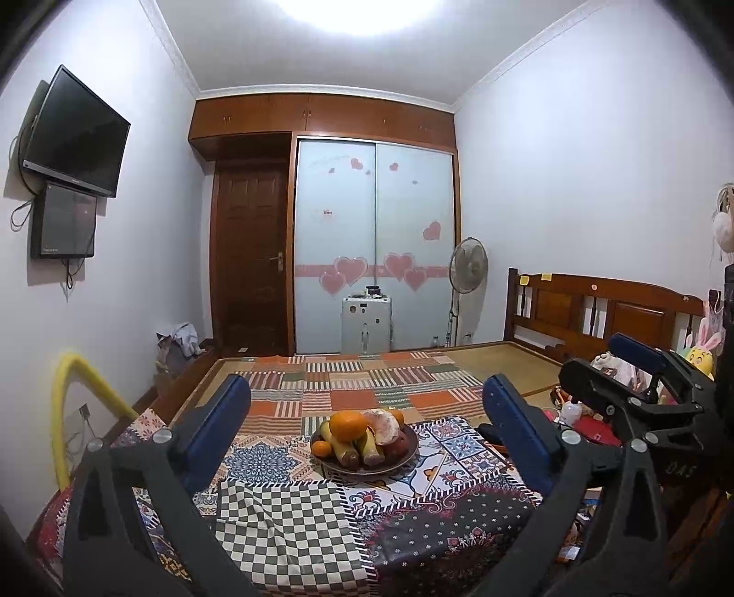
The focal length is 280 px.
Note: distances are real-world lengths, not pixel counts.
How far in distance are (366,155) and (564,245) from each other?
178.8 centimetres

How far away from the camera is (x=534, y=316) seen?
5.163 ft

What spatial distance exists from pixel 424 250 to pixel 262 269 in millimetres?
1628

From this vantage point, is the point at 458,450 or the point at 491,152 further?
the point at 491,152

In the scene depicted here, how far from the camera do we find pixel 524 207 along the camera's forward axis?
1639 mm

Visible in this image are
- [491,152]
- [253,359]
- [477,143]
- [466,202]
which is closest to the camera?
[253,359]

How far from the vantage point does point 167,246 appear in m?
1.800

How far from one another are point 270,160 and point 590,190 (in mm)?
2887

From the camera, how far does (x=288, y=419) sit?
883 mm

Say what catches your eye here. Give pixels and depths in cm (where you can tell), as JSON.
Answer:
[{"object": "bunny toy", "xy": [704, 348]}, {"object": "big orange", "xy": [347, 425], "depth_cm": 41.7}, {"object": "patterned cloth", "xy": [284, 518], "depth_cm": 28.5}, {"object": "TV", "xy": [75, 132]}, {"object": "small screen", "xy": [63, 220]}, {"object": "dark plate", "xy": [408, 453], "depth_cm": 42.9}]

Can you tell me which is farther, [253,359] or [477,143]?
[477,143]

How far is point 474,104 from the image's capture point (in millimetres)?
2007

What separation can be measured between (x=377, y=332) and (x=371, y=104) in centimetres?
207.8

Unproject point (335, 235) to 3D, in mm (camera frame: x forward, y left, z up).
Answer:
(2329, 269, 508)

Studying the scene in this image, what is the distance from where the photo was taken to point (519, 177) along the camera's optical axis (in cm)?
164.4

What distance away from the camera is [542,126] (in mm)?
1308

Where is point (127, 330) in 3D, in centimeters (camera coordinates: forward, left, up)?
(122.3, 144.0, -20.7)

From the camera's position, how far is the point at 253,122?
200.7cm
